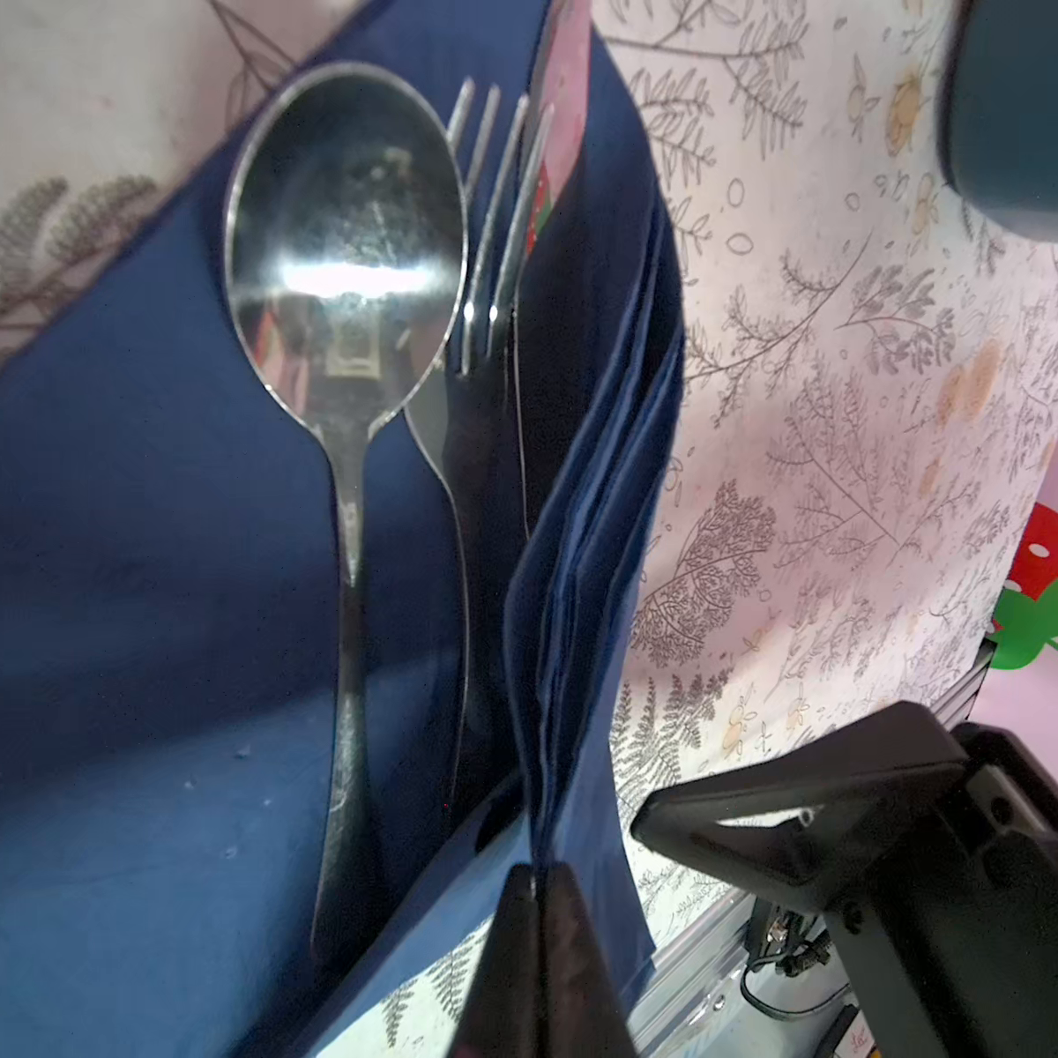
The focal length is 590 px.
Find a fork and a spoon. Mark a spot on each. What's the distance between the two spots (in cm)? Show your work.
Fork: pixel (458, 413), depth ≈ 11.2 cm
Spoon: pixel (347, 207), depth ≈ 8.3 cm
Gap across the image ≈ 2.4 cm
Depth gap = 11.2 − 8.3 = 2.9 cm
Total distance = √(gap across the image² + depth gap²) = √(2.4² + 2.9²) = 3.8 cm
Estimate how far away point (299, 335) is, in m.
0.087
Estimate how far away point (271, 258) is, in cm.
8.0
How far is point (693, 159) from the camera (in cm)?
13.3
